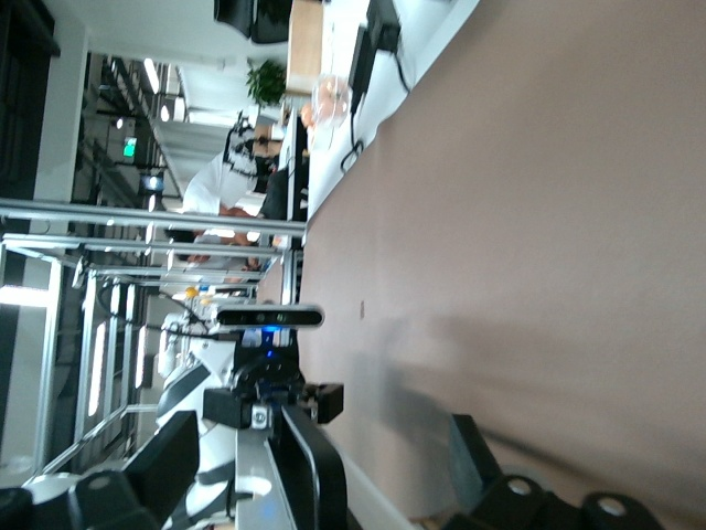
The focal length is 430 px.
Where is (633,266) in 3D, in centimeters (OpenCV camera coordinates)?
(14.9, 0.0, 22.8)

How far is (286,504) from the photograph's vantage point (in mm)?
210

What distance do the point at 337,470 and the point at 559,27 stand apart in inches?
12.36

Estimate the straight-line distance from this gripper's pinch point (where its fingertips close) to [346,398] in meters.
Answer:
0.635

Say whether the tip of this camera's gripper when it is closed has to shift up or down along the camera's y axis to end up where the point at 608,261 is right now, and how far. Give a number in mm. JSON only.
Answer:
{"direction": "up", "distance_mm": 63}

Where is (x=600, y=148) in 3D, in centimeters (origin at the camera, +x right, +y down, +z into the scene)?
(14.6, -7.1, 25.3)

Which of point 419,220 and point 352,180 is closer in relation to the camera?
point 419,220

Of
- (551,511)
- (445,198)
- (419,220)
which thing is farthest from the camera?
(419,220)

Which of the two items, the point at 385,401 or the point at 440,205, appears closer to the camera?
the point at 440,205

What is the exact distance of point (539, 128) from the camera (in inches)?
12.06

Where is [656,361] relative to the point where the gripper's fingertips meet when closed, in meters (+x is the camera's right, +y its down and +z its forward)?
(0.162, -0.012, 0.048)

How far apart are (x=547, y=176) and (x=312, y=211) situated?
0.984 metres

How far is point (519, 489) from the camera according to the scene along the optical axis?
0.103 m

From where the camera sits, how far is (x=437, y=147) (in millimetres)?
468

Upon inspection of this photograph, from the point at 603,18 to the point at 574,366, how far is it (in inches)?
8.37

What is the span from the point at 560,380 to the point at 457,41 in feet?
1.138

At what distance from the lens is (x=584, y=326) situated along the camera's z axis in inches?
10.15

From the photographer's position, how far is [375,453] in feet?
1.988

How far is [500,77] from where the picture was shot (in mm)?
358

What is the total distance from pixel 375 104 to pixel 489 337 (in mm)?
481

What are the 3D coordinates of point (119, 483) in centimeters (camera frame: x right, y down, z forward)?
(-5.9, 5.4, 10.5)

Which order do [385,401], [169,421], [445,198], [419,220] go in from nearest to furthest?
[169,421]
[445,198]
[419,220]
[385,401]

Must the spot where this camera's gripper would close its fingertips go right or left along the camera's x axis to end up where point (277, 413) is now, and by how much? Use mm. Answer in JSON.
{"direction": "left", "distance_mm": 40}

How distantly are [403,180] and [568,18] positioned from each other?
0.295m

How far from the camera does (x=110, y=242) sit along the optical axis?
1.790m

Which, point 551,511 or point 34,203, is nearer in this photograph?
point 551,511

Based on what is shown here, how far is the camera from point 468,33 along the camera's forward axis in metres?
0.414
